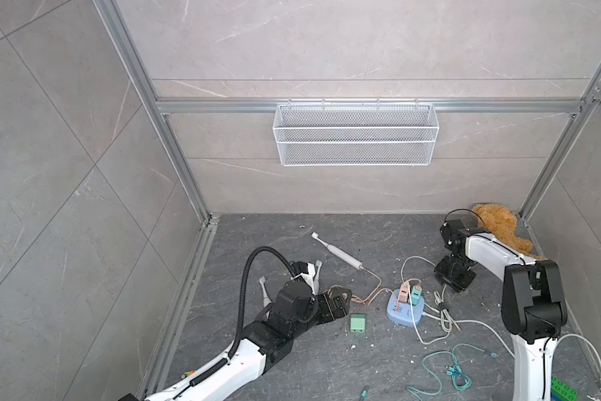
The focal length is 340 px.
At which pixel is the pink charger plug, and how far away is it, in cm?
(403, 292), 93.6 cm
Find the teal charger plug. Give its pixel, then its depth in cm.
(416, 291), 93.6 cm
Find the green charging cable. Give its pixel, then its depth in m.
(479, 348), 0.913 m
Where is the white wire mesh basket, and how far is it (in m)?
(376, 139), 0.900 m
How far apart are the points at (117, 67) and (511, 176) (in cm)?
117.6
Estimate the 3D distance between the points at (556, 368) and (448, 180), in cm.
64.2
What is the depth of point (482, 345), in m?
0.922
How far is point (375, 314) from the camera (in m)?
0.978
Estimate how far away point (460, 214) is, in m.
1.240
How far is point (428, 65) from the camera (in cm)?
86.5
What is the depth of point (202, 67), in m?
0.874
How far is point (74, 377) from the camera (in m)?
0.696
